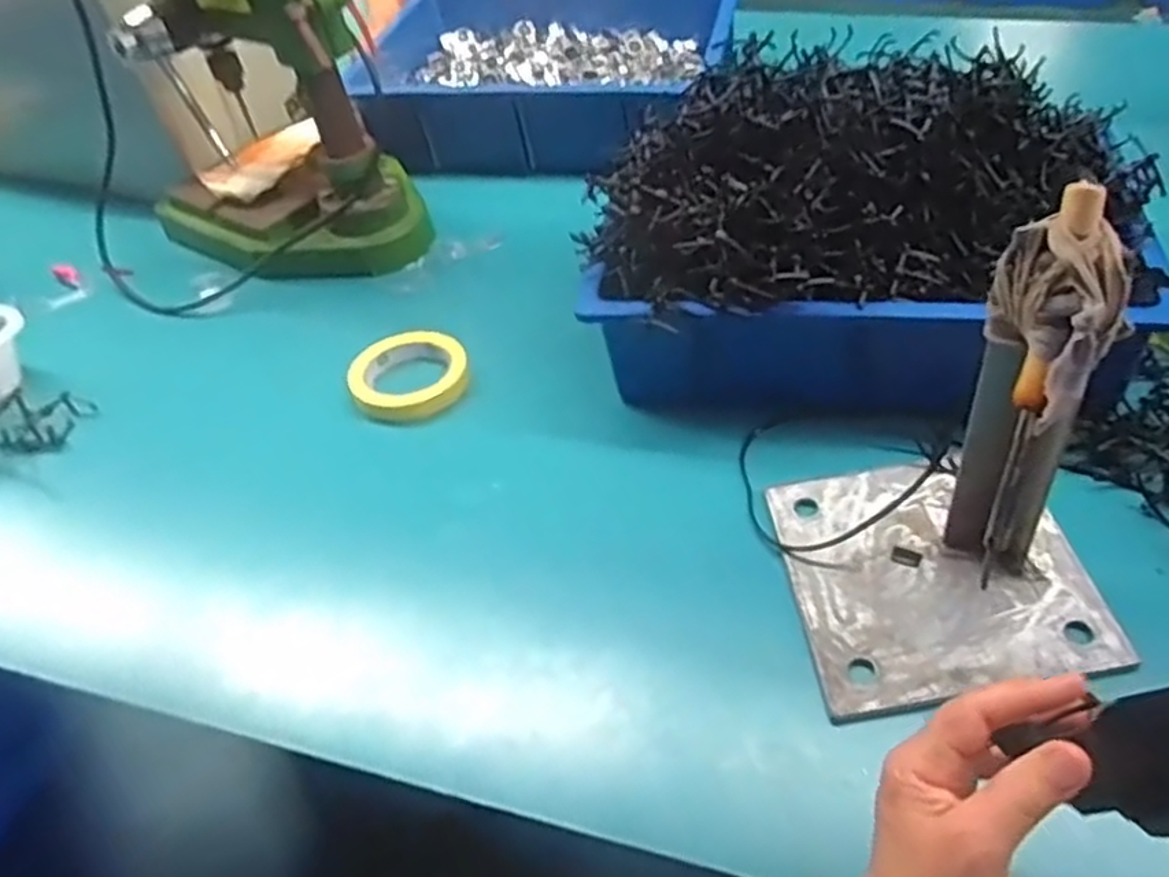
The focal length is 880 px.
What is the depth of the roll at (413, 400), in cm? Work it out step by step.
Opposite edges: (345, 376), (469, 376)
Real size: about 11.3 cm
Size in pixels = 469 - 345 = 124 px
Depth = focal length * real size / size in pixels = 880 * 11.3 / 124 = 80.2 cm
